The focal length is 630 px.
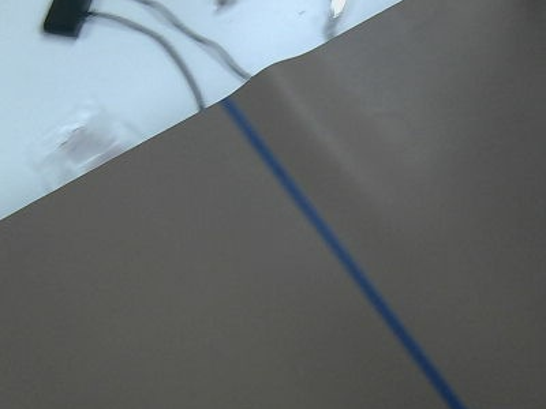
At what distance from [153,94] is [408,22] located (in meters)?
0.29

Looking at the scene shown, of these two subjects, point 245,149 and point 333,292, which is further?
point 245,149

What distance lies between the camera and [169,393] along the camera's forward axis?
1.589ft

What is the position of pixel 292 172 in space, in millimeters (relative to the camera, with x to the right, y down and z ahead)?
(18, -29, 574)

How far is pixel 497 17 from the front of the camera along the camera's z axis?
0.66 m

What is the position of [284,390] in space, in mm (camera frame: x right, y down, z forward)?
(9, 145, 486)

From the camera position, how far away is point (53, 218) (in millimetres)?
550

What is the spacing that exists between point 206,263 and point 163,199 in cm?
7.2

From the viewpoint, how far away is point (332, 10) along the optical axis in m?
0.76

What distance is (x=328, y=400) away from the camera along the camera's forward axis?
0.48 m

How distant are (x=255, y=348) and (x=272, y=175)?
159 mm

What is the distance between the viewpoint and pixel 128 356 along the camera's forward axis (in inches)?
19.57

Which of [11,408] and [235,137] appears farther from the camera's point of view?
[235,137]

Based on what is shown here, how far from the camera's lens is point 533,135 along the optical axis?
23.44 inches

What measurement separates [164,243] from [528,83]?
0.38 metres

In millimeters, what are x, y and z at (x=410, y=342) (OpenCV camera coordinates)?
(111, 112, 505)

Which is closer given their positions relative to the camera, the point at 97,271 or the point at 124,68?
the point at 97,271

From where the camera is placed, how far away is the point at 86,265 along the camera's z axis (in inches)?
20.91

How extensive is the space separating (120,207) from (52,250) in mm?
66

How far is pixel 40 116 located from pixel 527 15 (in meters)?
0.53

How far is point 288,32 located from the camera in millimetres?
760

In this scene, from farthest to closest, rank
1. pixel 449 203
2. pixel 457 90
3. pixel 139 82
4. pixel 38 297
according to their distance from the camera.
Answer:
pixel 139 82
pixel 457 90
pixel 449 203
pixel 38 297

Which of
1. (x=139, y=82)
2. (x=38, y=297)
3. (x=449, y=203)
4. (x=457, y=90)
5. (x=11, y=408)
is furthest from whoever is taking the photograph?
(x=139, y=82)
